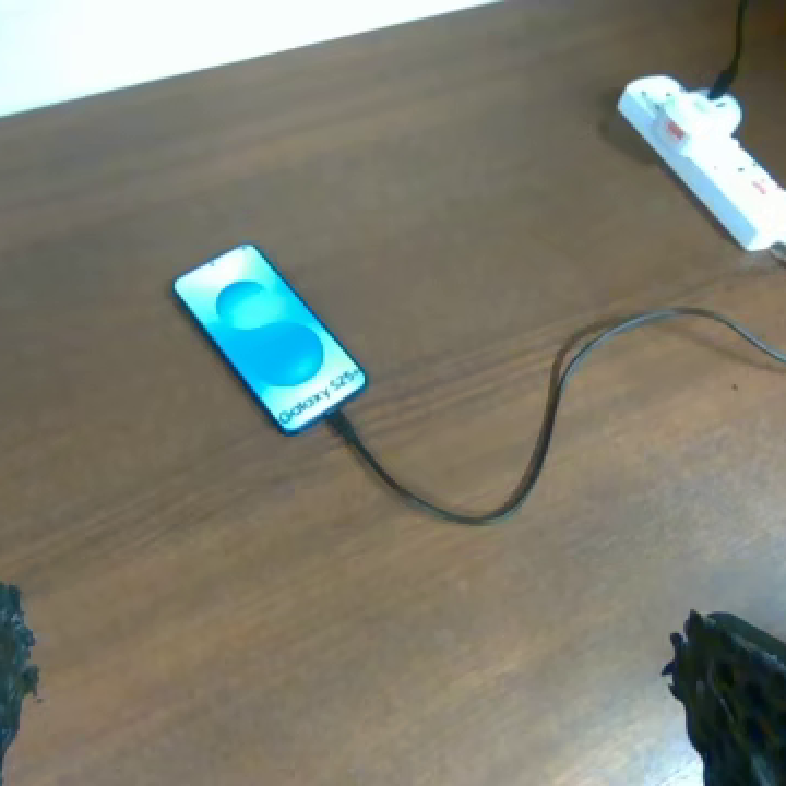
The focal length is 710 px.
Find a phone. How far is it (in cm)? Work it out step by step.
Position in the image: (300, 372)
Edge pixels: (231, 364), (305, 306)
Size in pixels = √((305 - 231)² + (364 - 306)²) = 94 px
Actual size ≈ 7.3 cm
Distance from the camera = focal length · actual size / size in pixels = 710 · 7.3 / 94 = 55.1 cm
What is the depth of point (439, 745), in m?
0.413
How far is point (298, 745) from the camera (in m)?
0.405
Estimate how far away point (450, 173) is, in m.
0.640
